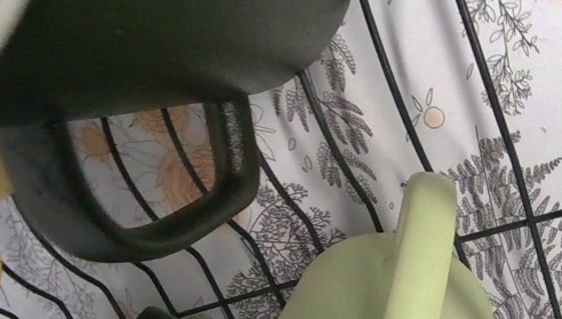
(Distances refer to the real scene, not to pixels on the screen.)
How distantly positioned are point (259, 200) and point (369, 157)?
0.053 metres

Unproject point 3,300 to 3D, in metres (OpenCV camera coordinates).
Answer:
(-0.152, 0.078, 0.281)

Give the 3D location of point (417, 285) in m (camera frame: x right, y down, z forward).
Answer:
(0.032, 0.030, 0.112)

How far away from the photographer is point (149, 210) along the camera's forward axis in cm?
23.7

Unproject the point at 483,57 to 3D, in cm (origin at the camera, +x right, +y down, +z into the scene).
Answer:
(7.5, -3.7, 17.8)

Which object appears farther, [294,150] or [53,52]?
[294,150]

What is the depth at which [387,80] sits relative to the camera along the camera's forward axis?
19.0cm

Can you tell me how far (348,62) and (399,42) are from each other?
0.066 feet

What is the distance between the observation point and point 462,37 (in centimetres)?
17.8

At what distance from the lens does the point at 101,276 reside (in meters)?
0.257

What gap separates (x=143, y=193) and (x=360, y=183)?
10.1 centimetres

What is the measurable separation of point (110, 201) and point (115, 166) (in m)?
0.019

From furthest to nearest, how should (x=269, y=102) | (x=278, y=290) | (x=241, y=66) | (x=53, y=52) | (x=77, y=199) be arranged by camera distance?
(x=278, y=290)
(x=269, y=102)
(x=241, y=66)
(x=77, y=199)
(x=53, y=52)

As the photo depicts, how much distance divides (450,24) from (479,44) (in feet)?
0.041

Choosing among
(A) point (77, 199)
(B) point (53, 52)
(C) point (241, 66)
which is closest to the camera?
(B) point (53, 52)

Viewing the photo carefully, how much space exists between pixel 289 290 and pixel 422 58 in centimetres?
12.0

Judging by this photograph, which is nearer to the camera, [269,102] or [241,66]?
[241,66]

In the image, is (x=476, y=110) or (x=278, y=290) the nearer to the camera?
(x=476, y=110)

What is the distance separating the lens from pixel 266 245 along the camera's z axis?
0.226 meters

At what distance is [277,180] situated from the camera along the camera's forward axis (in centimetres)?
21.5

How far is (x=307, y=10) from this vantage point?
4.70 inches

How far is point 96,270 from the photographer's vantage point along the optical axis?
25.7cm

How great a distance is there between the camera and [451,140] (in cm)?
19.0
